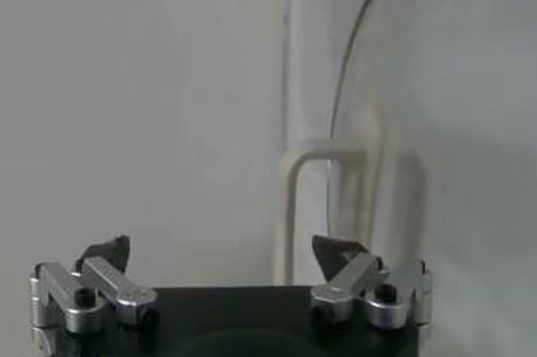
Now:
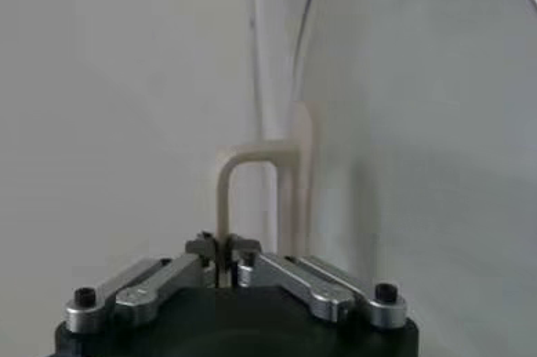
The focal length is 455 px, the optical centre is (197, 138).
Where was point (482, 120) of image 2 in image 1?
[527, 148]
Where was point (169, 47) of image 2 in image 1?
[203, 36]
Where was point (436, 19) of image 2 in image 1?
[494, 54]
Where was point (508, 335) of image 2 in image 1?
[529, 333]
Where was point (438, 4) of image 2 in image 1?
[497, 41]
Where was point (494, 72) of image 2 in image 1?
out of view
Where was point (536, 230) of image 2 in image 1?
out of view
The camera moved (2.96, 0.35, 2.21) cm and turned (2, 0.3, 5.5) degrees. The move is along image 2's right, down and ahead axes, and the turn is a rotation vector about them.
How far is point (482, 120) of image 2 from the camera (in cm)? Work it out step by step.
Match in image 1: (527, 148)
Lens distortion: small
With the camera's turn undone = (527, 148) rotated by (-2, -0.3, -5.5) degrees = (524, 132)
Parallax in x = 524 - 482 = 42 px
Pixels from centre = 524 - 197 = 327 px
Depth = (focal length · move right - pixels from centre · move ahead) / parallax = (455 · 2.96 - 327 · 2.21) / 42 = (1346.8 - 722.67) / 42 = 624.13 / 42 = 14.9 cm
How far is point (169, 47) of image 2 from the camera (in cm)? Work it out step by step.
Match in image 1: (203, 36)
Lens distortion: small
With the camera's turn undone = (203, 36) rotated by (-2, -0.3, -5.5) degrees = (192, 53)
Parallax in x = 192 - 169 = 23 px
Pixels from centre = 192 - 197 = -5 px
Depth = (focal length · move right - pixels from centre · move ahead) / parallax = (455 · 2.96 - (-5) · 2.21) / 23 = (1346.8 - (-11.05)) / 23 = 1357.85 / 23 = 59.0 cm
